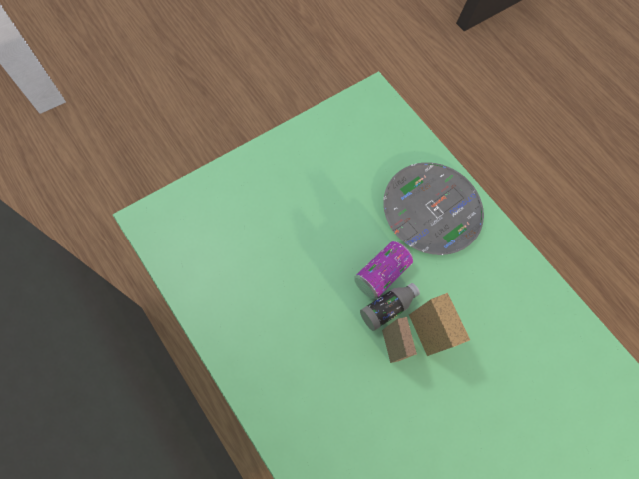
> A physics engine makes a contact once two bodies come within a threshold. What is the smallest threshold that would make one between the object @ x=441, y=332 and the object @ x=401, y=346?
1.9 inches
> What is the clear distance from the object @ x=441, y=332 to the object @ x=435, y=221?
4.8 inches
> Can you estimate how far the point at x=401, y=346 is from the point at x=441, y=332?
3.1 inches
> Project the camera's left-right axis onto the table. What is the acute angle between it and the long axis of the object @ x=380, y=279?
44°
